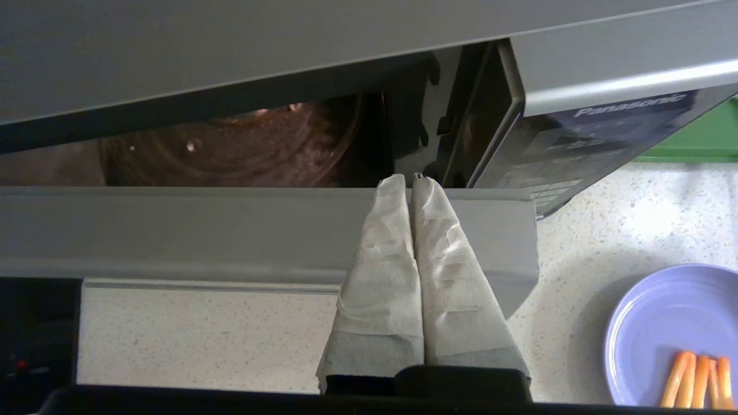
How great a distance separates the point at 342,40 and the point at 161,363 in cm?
39.4

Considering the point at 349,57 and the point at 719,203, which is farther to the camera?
the point at 719,203

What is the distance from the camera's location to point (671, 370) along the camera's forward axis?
35.0cm

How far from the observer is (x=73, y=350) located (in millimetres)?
402

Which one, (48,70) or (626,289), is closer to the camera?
(48,70)

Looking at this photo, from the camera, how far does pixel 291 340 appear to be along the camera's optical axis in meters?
0.39

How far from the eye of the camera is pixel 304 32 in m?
0.16

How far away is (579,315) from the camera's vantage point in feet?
1.22

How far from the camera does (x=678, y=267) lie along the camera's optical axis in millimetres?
348

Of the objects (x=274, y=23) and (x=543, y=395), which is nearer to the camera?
(x=274, y=23)

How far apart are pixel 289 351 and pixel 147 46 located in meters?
0.31

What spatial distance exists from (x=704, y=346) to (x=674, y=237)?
0.343 ft

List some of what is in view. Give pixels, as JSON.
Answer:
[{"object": "door", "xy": [592, 138]}]

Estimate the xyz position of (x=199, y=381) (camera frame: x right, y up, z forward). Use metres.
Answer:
(-0.178, -0.179, 0.386)

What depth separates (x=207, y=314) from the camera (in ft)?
1.31

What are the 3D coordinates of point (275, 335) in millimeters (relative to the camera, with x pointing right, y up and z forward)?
(-99, -132, 389)

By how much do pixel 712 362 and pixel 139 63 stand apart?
499mm

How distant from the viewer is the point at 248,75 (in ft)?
0.53
